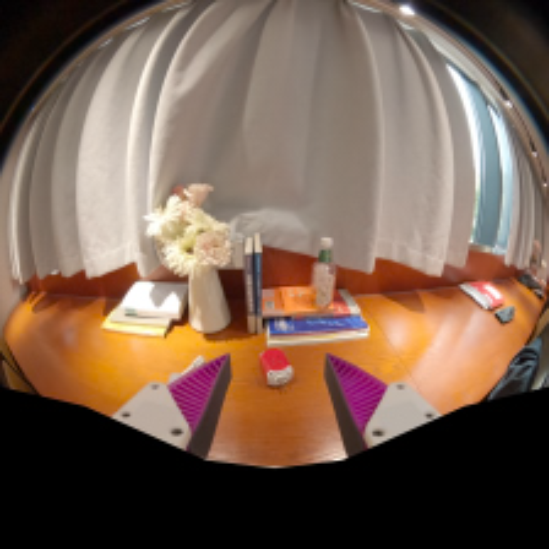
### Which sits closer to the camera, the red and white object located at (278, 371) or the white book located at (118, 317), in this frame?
red and white object

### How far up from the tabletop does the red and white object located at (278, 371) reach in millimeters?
53

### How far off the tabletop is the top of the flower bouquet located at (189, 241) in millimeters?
378

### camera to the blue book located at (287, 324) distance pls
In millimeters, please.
583

